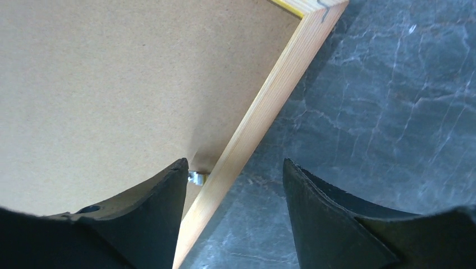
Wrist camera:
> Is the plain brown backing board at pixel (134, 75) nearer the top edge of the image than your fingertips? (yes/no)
Yes.
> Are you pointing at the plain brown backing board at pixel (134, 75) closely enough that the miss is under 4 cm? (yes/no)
No.
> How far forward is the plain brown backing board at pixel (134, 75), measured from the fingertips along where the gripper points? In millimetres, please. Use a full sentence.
The fingertips would draw level with the plain brown backing board at pixel (134, 75) after a forward move of 48 mm.
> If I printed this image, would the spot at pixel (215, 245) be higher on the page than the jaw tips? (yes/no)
No.
